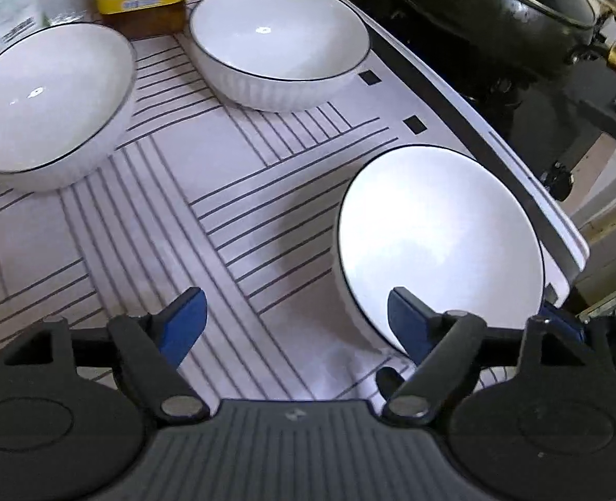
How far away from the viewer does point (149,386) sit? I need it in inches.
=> 2.6 inches
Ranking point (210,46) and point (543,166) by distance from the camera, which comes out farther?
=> point (543,166)
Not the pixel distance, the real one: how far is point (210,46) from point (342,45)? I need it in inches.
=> 3.8 inches
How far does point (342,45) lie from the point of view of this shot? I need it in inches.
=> 10.1 inches
